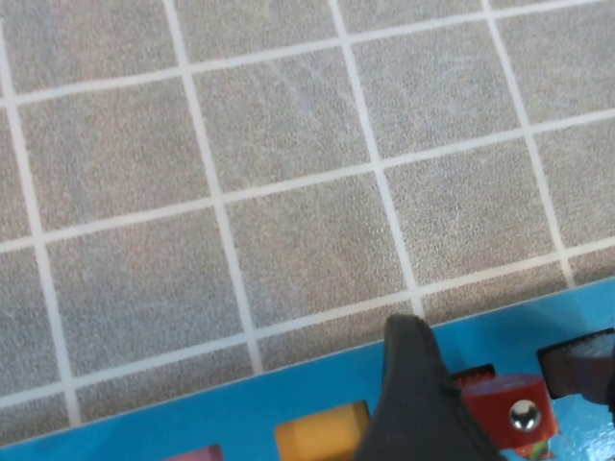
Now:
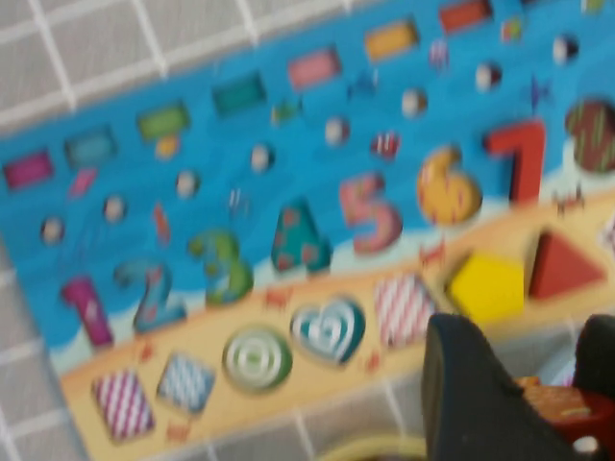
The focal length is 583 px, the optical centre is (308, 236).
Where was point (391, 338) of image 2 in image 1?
out of view
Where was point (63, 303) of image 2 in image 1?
out of view
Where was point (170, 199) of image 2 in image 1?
out of view
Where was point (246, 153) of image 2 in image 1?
out of view
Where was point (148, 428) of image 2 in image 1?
out of view
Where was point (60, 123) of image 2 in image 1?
out of view
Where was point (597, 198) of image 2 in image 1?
out of view
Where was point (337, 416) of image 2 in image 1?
out of view
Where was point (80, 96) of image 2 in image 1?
out of view
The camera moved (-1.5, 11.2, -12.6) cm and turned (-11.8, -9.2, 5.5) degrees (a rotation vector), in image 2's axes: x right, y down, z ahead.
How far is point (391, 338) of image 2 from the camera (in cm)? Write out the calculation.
Match in image 1: out of view, so can't triangulate
Depth ≈ 29.6 cm
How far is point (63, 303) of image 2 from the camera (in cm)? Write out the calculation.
Match in image 1: out of view, so can't triangulate
Depth ≈ 31.3 cm
